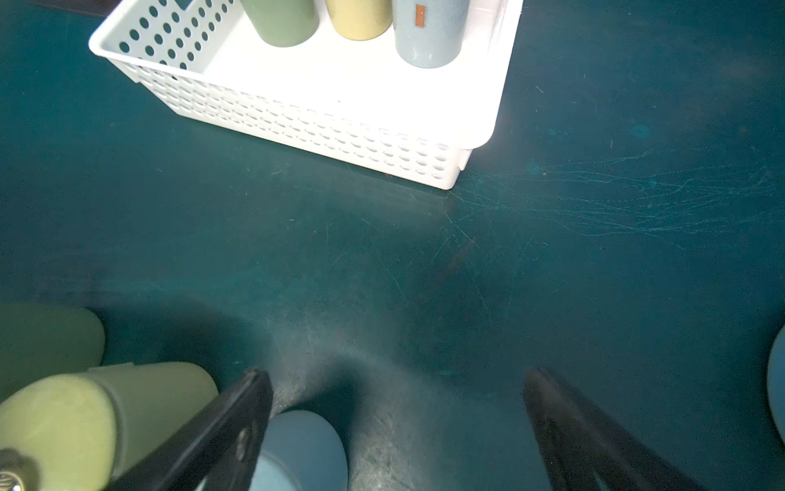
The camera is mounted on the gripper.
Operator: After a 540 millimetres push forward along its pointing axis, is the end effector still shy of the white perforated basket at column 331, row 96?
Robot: Nope
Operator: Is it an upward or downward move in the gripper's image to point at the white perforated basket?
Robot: Up
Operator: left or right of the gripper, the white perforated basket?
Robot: Left
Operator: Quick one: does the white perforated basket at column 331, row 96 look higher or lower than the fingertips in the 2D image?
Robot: Higher
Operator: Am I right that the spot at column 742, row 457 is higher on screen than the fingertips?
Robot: Nope
